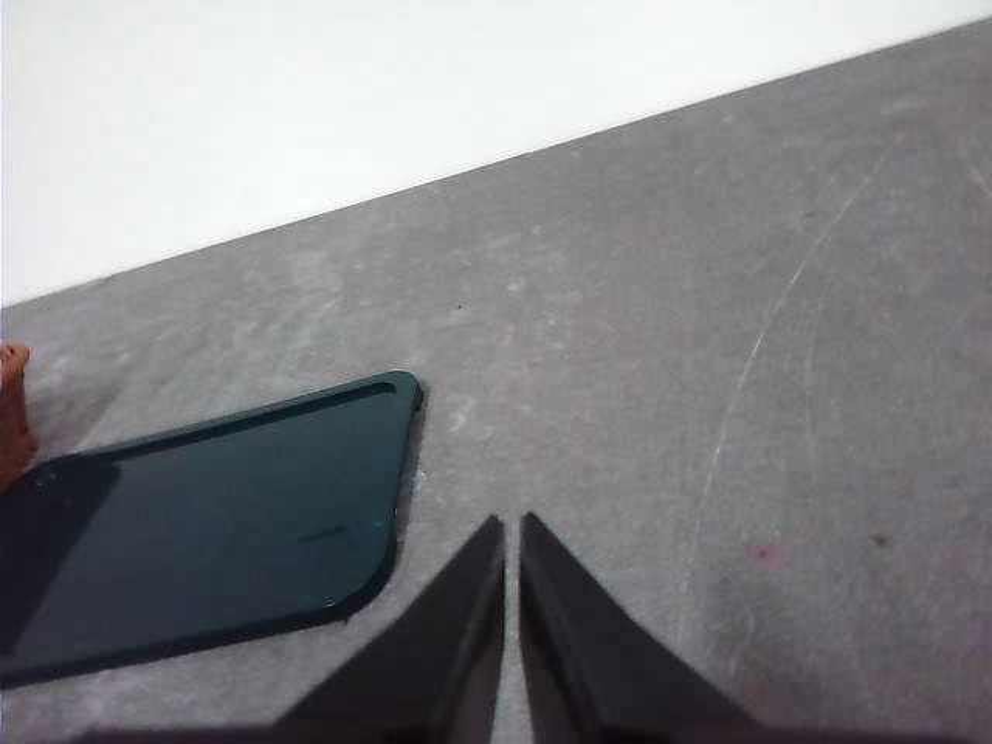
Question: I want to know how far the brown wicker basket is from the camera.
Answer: approx. 0.453 m

